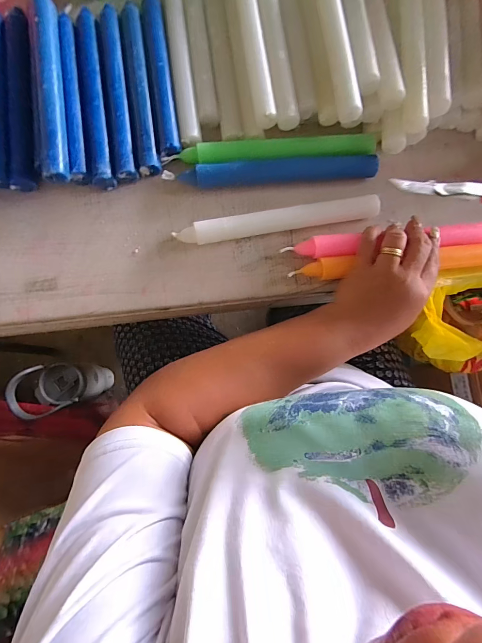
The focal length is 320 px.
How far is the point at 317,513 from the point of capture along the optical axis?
6.86 inches

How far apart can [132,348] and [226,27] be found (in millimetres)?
416

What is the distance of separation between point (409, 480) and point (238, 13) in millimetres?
470

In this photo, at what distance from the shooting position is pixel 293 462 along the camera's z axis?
7.62 inches

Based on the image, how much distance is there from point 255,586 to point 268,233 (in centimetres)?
28.7

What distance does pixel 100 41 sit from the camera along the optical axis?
339 mm

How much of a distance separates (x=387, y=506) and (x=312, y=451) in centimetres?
5.0

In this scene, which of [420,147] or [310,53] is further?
[420,147]

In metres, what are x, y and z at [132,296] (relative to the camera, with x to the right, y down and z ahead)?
(-0.110, -0.025, 0.322)

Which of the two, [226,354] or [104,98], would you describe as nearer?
[226,354]

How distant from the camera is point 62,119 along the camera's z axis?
31.0 centimetres

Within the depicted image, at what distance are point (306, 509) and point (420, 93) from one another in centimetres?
37.4

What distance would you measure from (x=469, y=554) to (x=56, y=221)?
0.407m

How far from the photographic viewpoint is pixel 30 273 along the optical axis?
1.030ft

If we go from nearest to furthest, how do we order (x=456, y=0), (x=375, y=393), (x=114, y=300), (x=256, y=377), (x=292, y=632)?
(x=292, y=632) → (x=375, y=393) → (x=256, y=377) → (x=114, y=300) → (x=456, y=0)

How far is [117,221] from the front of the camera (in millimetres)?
327

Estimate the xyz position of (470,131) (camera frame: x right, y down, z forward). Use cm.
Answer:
(26.8, -22.2, 37.4)

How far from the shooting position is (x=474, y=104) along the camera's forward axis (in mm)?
349

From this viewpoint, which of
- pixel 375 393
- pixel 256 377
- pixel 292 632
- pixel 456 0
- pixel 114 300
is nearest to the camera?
pixel 292 632

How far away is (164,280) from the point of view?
328 millimetres

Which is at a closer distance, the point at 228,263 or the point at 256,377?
the point at 256,377

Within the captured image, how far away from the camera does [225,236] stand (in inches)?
12.54

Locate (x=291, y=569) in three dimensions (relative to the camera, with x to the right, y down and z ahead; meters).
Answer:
(0.024, 0.120, 0.155)
